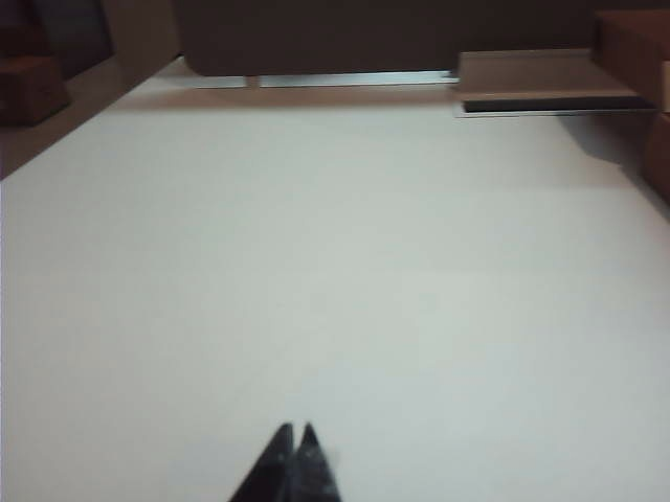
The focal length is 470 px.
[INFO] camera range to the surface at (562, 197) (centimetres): 43.1
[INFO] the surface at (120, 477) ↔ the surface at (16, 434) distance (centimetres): 7.2
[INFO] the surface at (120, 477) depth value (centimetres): 23.1
